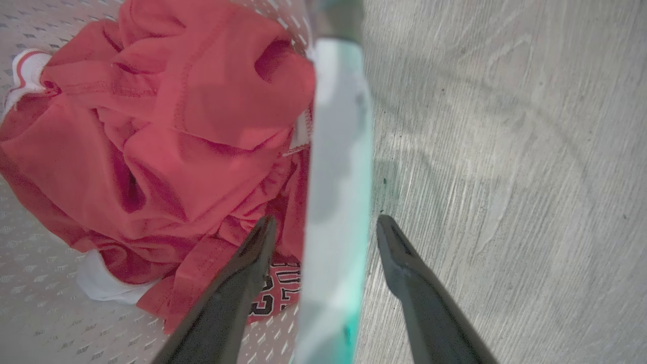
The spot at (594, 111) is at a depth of 16.1 centimetres.
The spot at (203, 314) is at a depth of 6.2 centimetres.
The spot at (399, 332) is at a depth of 21.4 centimetres.
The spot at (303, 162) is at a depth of 16.5 centimetres.
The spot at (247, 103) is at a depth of 11.3 centimetres.
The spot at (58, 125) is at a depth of 15.8 centimetres.
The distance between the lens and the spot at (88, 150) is 15.2 centimetres.
